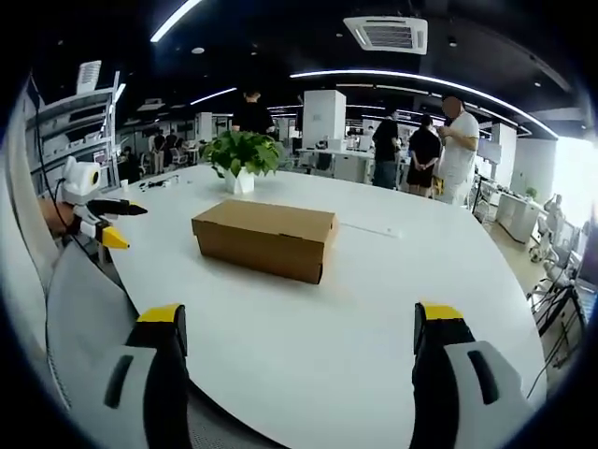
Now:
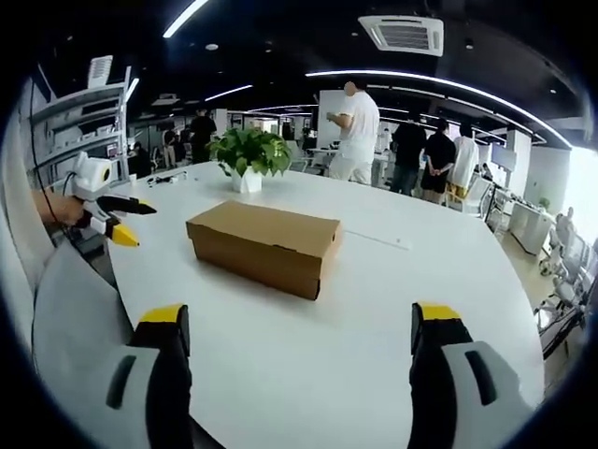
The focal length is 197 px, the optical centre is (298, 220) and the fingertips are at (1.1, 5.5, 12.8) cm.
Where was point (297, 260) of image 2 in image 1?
[301, 248]
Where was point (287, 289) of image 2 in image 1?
[291, 276]
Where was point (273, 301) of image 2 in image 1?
[277, 288]
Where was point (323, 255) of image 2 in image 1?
[325, 241]
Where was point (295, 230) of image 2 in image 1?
[297, 221]
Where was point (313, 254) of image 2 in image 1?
[317, 240]
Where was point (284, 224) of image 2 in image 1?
[286, 216]
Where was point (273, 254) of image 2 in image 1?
[278, 244]
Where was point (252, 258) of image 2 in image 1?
[258, 249]
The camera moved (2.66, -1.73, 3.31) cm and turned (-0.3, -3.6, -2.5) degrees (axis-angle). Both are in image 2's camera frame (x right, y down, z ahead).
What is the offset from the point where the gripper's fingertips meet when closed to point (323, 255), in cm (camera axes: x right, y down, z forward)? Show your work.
Match in image 1: (325, 241)
Lens distortion: small
Without the rotation = (325, 241) rotated by (0.3, 3.6, 2.5) degrees = (337, 242)
Parallax in x = 337 - 323 = 14 px
Pixels from centre = 337 - 298 = 39 px
Depth = (focal length * move right - pixels from centre * move ahead) / parallax = (197 * 2.66 - 39 * 3.31) / 14 = (524.02 - 129.09) / 14 = 394.93 / 14 = 28.2 cm
Right of the camera = (x - centre x) * depth / focal length = (323 - 298) * 28.2 / 197 = 3.6 cm
Down from the camera = (y - centre y) * depth / focal length = (255 - 220) * 28.2 / 197 = 5.0 cm
From the fingertips = (right, down, depth) - fingertips = (3.6, 5.0, 28.2) - (1.1, 5.5, 12.8) = (2.5, -0.5, 15.4) cm
If I closed now, would that point be between the fingertips? no
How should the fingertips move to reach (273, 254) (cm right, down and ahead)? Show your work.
Match in image 1: (278, 244)
Lens distortion: too large to triangulate
Estimated depth: about 31.7 cm
Right of the camera: about -4.2 cm
Down from the camera: about 5.6 cm
From the fingertips = (right, down, depth) - fingertips = (-4.2, 5.6, 31.7) - (1.1, 5.5, 12.8) = (-5.3, 0.1, 18.9) cm
If I closed now, would that point be between the fingertips? no
